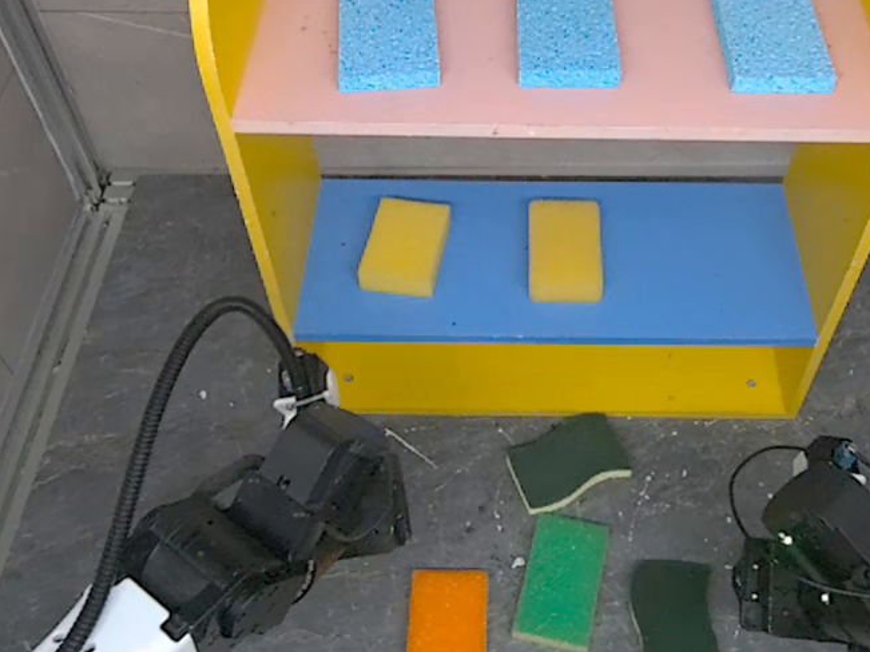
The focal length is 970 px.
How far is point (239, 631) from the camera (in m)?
0.527
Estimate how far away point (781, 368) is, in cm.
103.4
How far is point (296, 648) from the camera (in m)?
0.861
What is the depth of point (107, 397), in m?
1.030
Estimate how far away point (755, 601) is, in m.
0.722
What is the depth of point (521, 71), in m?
0.712
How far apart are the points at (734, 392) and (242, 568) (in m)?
0.615
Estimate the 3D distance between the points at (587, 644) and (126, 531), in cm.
48.1
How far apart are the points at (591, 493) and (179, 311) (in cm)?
50.6
